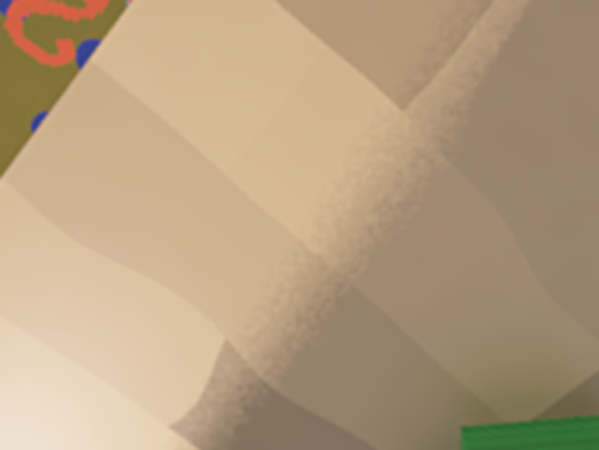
How far is point 102,138 from point 70,424? (in cm) Answer: 6
Out of point 597,6 and point 61,405, which one is the farther away? Answer: point 61,405
Point 145,314 is how far from point 453,316? (in cm) Answer: 6
